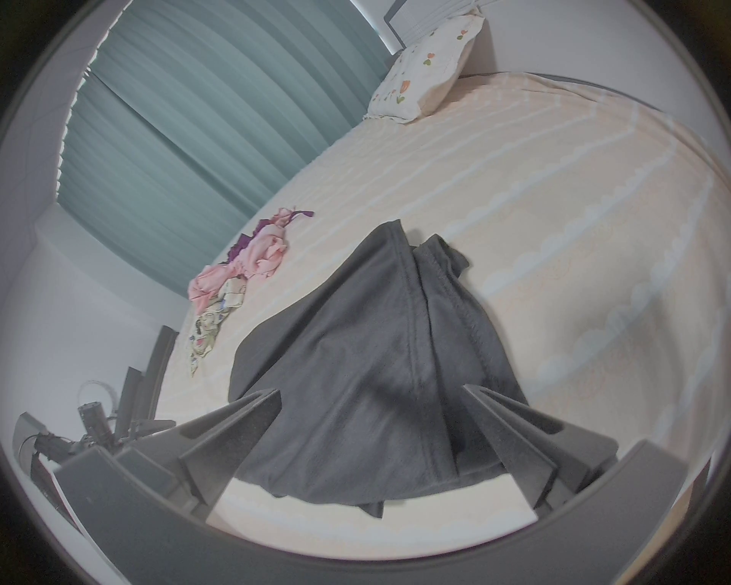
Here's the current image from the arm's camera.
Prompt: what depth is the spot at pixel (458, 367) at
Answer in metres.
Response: about 0.117 metres

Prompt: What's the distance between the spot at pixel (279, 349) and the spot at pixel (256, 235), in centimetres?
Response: about 39.6 centimetres

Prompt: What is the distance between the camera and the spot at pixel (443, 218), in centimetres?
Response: about 20.2 centimetres

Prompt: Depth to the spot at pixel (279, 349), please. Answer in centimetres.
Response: about 20.0 centimetres

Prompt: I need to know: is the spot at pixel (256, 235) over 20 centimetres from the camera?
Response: yes

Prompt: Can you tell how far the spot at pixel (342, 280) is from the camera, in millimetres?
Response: about 204 millimetres

